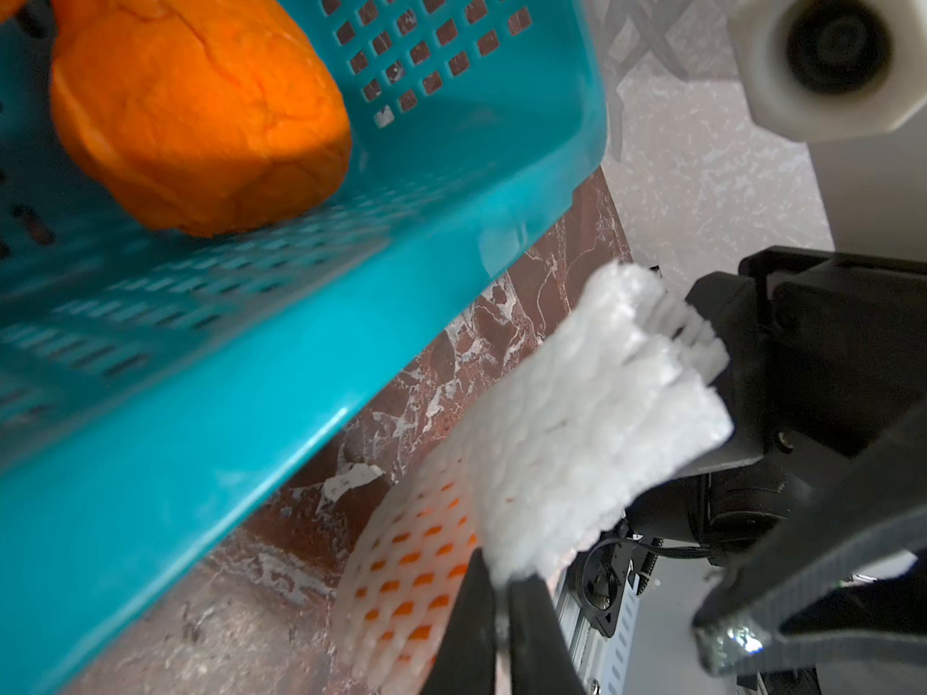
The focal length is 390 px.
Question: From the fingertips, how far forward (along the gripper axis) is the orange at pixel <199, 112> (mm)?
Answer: 34 millimetres.

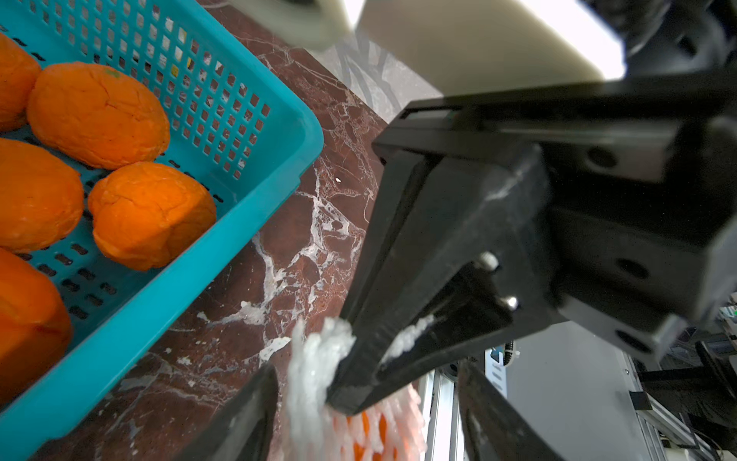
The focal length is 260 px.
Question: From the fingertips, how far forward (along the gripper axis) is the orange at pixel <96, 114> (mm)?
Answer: 112 millimetres.

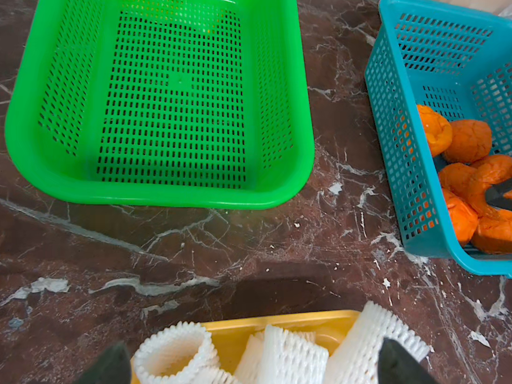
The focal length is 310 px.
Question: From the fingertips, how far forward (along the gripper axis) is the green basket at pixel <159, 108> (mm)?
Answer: 324 millimetres.

